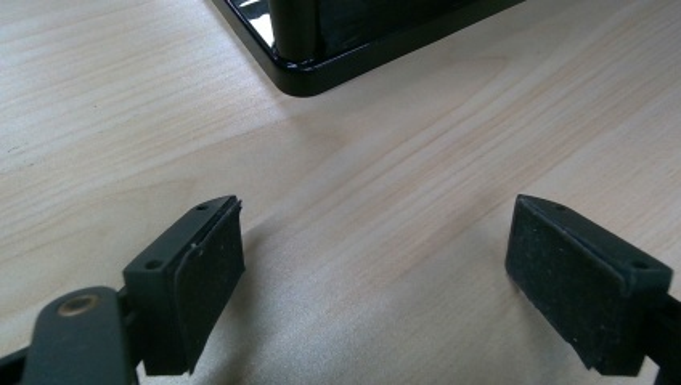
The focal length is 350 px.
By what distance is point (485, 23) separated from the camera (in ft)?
0.515

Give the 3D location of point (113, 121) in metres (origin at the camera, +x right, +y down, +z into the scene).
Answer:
(-0.086, -0.027, 0.130)

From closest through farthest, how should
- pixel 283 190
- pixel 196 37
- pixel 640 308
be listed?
pixel 640 308 < pixel 283 190 < pixel 196 37

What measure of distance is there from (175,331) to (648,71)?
191 millimetres

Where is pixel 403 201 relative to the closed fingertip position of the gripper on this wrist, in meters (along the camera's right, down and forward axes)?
(0.011, -0.005, 0.001)

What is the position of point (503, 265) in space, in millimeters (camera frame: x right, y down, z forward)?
(48, 22, 104)

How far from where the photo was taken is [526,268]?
0.083 metres

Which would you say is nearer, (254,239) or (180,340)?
(180,340)

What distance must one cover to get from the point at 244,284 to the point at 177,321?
0.131 ft

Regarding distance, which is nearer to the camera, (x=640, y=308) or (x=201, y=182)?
(x=640, y=308)

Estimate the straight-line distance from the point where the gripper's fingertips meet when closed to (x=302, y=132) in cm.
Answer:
4.0

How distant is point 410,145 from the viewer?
0.125 metres

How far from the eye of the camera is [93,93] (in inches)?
5.39

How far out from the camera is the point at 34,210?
11.2 centimetres

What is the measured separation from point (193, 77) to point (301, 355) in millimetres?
114

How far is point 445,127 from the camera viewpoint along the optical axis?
128mm

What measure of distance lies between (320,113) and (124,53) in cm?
9.1

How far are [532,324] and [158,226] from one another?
0.375 ft

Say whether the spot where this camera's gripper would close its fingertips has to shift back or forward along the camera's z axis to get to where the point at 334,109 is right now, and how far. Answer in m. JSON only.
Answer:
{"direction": "forward", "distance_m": 0.019}

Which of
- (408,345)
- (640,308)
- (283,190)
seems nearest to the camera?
(640,308)

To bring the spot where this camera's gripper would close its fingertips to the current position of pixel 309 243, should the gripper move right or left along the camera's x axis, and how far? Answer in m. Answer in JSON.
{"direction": "left", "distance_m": 0.019}

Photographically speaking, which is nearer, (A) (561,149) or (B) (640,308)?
(B) (640,308)

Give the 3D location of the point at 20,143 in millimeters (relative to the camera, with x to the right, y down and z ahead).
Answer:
(-116, -18, 125)

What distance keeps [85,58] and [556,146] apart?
0.628 feet

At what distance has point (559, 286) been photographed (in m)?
0.072

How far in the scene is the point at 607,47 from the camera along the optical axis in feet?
0.492

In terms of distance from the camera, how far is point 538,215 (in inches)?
3.05
